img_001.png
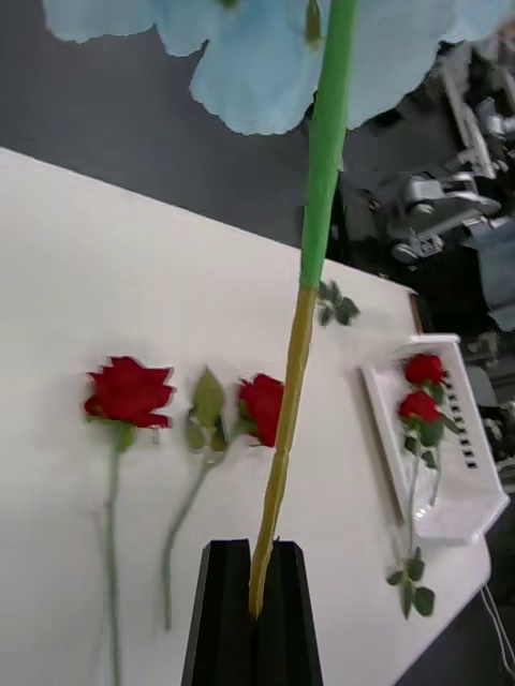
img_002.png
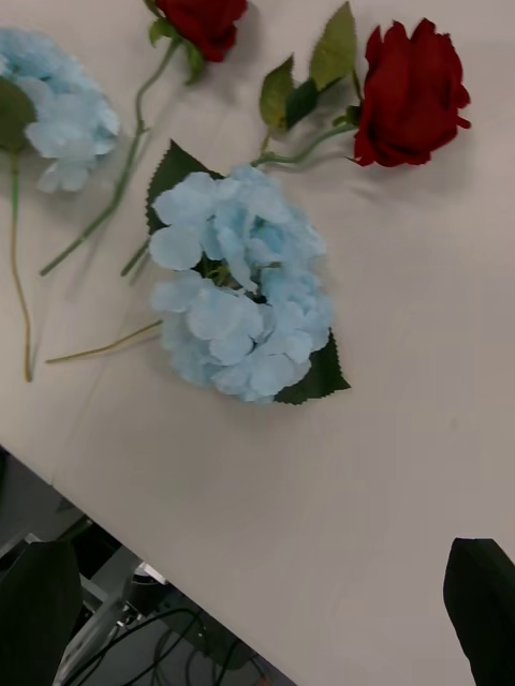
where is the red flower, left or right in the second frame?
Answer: right
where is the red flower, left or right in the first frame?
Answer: left
